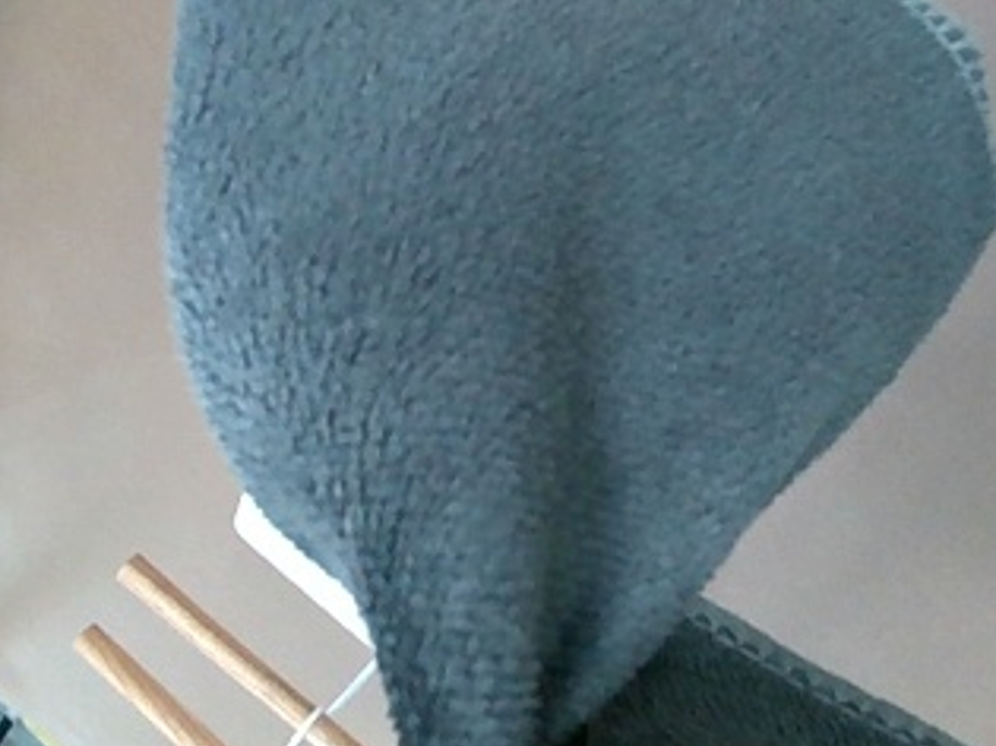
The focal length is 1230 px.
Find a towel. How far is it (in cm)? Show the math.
Pixel: (564, 320)
Endpoints: (166, 160), (749, 524)
Size in pixels = sqrt((749 - 166)^2 + (524 - 160)^2) = 687 px
Real size: about 7.3 cm
Depth = focal length * real size / size in pixels = 1230 * 7.3 / 687 = 13.1 cm
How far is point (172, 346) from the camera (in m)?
0.667
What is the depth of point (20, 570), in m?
0.963
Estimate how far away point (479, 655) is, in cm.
11.4
